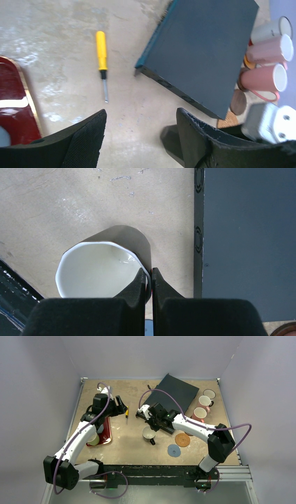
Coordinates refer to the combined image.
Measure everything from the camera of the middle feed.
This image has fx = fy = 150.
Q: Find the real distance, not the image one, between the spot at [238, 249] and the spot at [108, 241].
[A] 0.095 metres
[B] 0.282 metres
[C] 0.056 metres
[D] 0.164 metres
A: [D]
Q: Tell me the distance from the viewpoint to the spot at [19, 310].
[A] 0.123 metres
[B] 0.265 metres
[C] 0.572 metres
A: [B]
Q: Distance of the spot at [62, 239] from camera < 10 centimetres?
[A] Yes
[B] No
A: [B]
